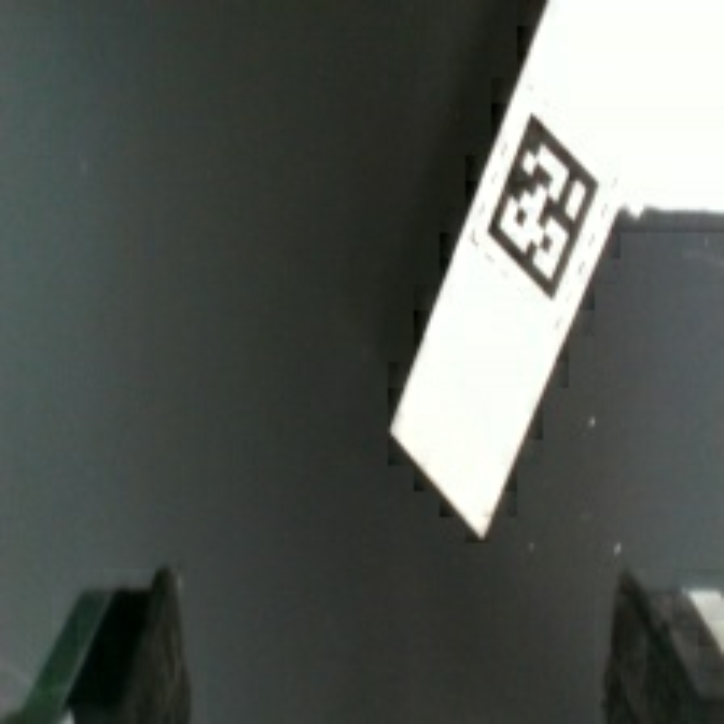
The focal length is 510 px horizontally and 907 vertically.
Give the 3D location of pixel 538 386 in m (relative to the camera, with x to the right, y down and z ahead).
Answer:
(0.045, 0.004, 0.134)

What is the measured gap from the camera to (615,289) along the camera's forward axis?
0.16 m

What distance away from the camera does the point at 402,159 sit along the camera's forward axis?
6.58 inches

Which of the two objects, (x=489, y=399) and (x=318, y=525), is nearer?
(x=489, y=399)

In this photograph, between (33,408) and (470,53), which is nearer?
(470,53)

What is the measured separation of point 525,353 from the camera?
134 millimetres

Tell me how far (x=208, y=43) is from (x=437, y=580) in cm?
13.1

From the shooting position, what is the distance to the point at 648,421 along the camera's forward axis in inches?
6.22

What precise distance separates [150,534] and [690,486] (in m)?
0.19

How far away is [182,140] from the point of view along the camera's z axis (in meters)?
0.18

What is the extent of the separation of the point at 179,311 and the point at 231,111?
46 mm

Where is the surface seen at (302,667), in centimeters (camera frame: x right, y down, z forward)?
(-2.4, 6.5, 19.0)

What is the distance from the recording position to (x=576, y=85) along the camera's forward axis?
5.00 inches

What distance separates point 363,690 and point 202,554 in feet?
0.22

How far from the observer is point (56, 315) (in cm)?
20.0

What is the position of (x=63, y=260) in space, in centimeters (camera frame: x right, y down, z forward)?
(-11.7, -2.1, 19.8)

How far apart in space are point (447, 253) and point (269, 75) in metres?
0.07

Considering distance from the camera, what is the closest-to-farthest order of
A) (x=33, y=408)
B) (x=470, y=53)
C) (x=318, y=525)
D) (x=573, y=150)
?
(x=573, y=150)
(x=470, y=53)
(x=318, y=525)
(x=33, y=408)

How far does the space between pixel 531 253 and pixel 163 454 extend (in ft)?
0.46

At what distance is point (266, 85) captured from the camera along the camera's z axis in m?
0.17

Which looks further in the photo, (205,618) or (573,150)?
(205,618)

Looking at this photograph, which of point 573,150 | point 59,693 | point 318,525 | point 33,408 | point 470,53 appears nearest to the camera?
point 59,693

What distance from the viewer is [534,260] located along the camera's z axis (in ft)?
0.43
